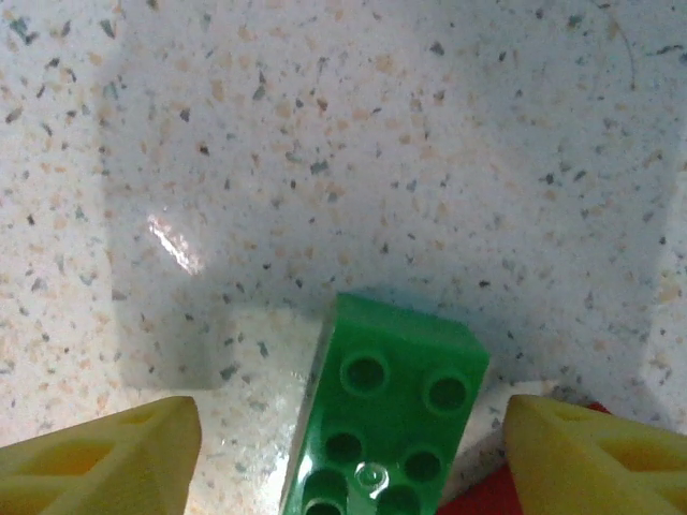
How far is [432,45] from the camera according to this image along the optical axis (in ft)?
0.287

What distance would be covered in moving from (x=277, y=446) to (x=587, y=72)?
0.113 metres

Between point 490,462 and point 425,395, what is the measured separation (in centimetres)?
4.5

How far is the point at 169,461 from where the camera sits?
7.9cm

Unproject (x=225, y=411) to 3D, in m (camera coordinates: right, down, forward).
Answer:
(-0.030, 0.037, 0.104)

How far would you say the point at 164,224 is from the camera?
9.5 cm

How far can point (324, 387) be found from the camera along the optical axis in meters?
0.082

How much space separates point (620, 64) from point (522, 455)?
0.085 m

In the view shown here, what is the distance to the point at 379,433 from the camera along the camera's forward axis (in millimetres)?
84

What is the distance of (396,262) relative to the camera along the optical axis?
9.7 centimetres

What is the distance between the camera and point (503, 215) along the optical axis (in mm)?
95

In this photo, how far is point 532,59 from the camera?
88 mm

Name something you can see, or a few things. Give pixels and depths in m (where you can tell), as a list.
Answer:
- small green plastic lego brick (386, 429): 0.084 m
- red brick (510, 496)

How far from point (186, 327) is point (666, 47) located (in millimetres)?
122

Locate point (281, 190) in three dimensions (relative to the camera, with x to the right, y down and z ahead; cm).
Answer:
(-1.4, -1.6, 9.3)
